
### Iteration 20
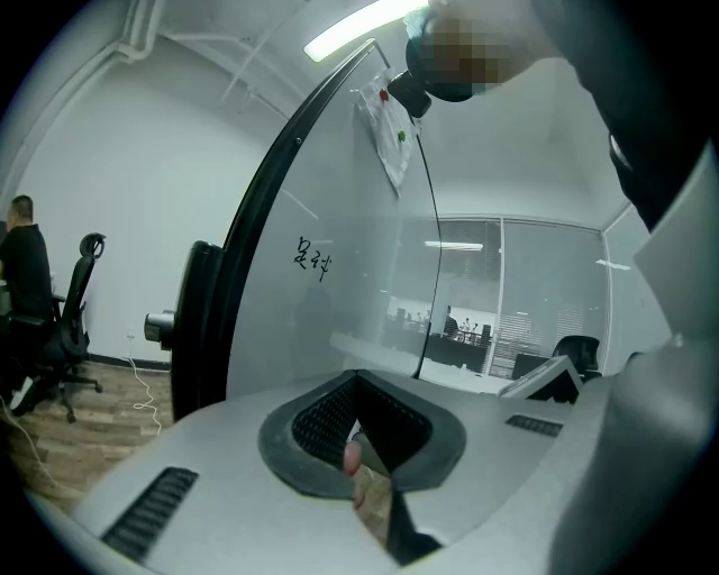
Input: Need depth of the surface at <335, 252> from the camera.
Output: 19.0 cm
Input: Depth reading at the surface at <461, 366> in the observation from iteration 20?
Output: 143.8 cm

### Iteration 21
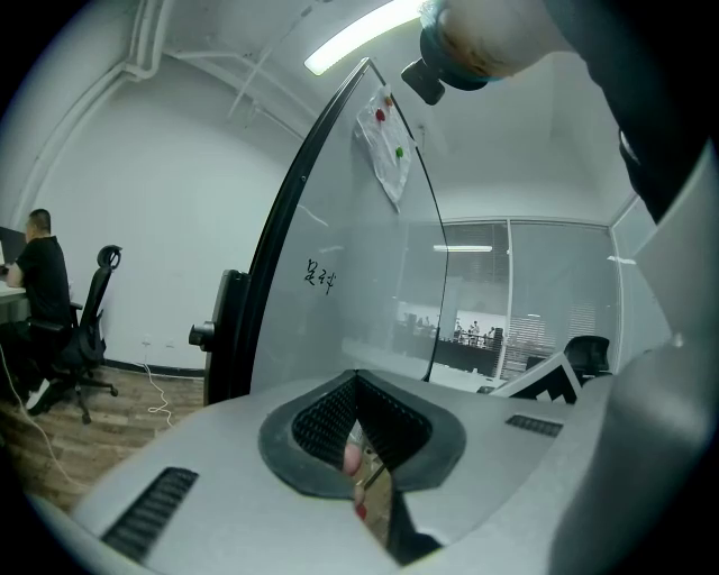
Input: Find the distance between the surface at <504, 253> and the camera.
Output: 141.0 cm
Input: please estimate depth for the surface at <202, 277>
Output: 131.3 cm
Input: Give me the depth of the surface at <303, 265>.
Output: 17.3 cm
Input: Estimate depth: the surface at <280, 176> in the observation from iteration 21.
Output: 183.6 cm
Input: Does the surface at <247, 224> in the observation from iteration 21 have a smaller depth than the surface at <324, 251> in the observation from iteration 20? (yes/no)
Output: no
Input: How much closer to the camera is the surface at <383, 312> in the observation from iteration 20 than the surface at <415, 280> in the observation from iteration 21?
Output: 16.4 cm
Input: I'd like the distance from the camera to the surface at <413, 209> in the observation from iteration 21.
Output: 44.8 cm
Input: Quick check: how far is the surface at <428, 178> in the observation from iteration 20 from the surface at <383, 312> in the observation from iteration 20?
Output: 58.2 cm
